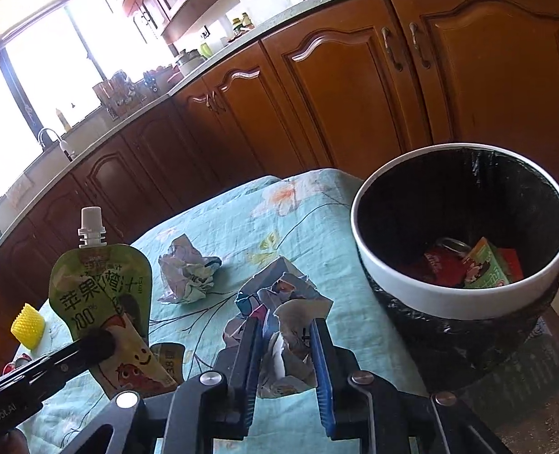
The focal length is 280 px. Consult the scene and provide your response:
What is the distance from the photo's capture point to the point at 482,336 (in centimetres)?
14.7

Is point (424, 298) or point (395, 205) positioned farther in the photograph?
point (395, 205)

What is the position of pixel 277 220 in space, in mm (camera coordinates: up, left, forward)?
(8, 2, 333)

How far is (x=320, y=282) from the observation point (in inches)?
8.71

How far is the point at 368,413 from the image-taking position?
0.185 ft

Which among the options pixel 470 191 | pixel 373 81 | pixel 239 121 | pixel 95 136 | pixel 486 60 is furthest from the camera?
pixel 95 136

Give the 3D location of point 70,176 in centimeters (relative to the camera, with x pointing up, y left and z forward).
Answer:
(30.7, 113.2, 119.4)

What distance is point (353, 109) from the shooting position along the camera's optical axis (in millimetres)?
736

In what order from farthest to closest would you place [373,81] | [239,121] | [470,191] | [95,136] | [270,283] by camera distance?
[95,136] > [239,121] > [373,81] > [470,191] > [270,283]

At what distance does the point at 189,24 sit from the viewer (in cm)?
155.7

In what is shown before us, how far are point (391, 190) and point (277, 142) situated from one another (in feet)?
2.895

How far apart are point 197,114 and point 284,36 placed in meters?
0.803

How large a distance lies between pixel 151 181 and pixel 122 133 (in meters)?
0.340

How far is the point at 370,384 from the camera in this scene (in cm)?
6.6

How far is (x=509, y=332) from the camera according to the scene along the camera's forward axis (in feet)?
0.459

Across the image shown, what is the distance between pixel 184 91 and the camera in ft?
4.240

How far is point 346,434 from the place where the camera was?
0.186 feet

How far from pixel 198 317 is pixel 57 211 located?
4.869ft

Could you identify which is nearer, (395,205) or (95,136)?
(395,205)

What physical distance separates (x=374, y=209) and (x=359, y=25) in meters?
0.547

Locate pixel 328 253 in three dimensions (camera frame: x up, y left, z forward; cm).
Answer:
(-2.3, -4.3, 24.4)

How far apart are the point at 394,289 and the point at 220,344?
0.145 metres

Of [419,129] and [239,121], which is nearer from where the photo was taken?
[419,129]
